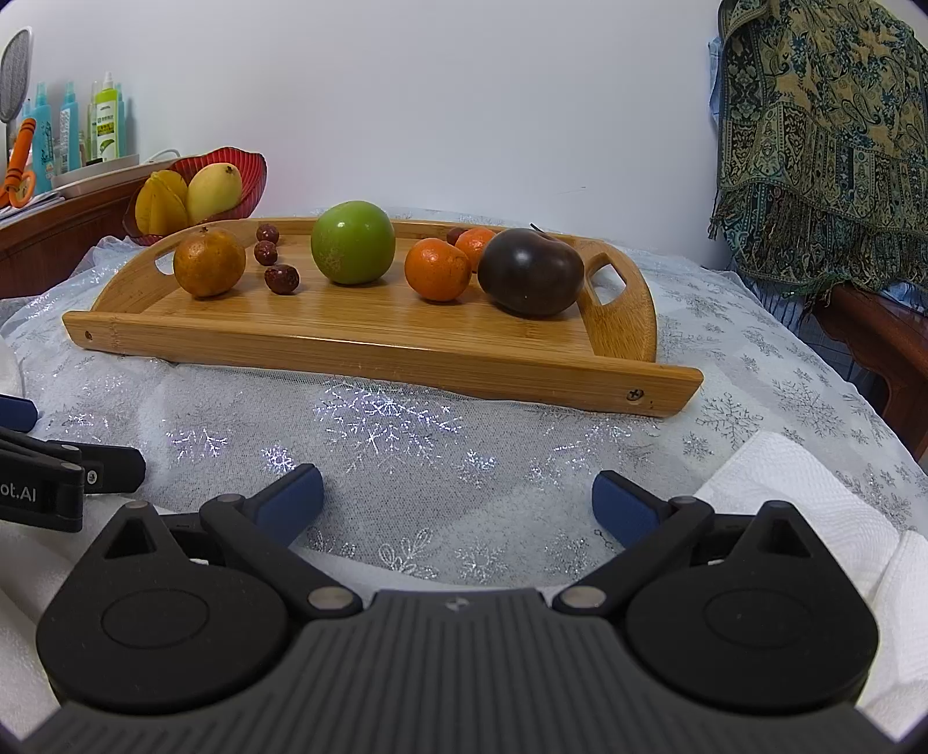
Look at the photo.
### the round orange at (436, 268) broader than 0.8 inches
(yes/no)
yes

### How far back from the lens is the green apple at (352, 236)? Tell me briefly.
Looks like 10.2 inches.

### What's the camera's distance to the wooden tray at (488, 349)? Tell me briefly.
7.1 inches or so.

